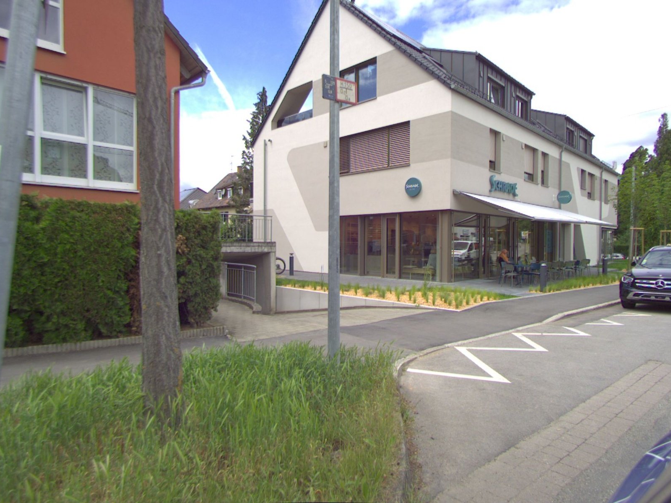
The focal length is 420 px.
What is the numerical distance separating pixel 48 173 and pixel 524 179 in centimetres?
1892

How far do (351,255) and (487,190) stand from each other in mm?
10023

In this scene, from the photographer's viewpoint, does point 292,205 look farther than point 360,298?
Yes

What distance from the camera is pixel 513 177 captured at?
62.6 feet

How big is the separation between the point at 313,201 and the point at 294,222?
5.62ft

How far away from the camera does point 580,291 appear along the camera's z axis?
523 inches

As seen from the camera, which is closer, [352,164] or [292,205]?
[352,164]

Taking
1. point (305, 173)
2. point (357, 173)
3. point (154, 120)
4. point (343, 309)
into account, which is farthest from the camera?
point (305, 173)

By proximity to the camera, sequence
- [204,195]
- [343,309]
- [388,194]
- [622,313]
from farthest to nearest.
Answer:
[204,195] > [388,194] > [343,309] > [622,313]

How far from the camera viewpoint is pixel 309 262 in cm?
2070

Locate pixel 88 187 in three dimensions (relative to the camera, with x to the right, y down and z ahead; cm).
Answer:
(-546, -135, 904)

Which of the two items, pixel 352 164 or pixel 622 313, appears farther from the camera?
pixel 352 164

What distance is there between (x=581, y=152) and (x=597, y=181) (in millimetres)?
4542

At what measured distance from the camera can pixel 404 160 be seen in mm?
16837

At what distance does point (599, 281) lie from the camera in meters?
16.1

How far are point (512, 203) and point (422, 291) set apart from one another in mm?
6183

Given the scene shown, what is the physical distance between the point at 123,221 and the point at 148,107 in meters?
3.65

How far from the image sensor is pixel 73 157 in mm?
9115

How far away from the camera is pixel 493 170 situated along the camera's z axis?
696 inches

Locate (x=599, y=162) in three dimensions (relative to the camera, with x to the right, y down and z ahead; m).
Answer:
(18.49, -5.99, 29.58)

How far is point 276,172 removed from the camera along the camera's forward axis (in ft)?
73.8

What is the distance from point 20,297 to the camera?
4854mm

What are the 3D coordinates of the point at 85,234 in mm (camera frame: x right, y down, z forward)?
(-3162, -201, 5182)
